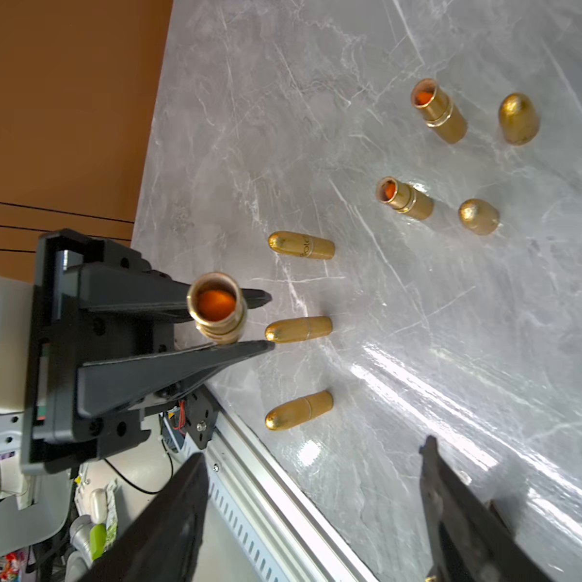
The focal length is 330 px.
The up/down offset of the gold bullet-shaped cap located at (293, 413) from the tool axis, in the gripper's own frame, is 0.121 m down.
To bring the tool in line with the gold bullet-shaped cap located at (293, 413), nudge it left.
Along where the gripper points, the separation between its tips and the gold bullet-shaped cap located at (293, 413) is 0.134 m.
